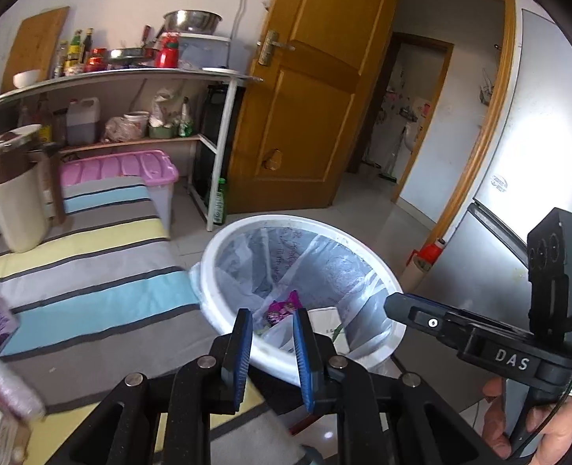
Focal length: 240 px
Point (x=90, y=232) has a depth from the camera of 224 mm.
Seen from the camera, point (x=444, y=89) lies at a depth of 1667 mm.
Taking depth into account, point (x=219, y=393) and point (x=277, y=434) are 106 mm apart.
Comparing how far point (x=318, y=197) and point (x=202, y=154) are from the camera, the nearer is point (x=202, y=154).
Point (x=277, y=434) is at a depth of 123 mm.
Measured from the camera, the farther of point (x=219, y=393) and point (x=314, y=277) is point (x=314, y=277).
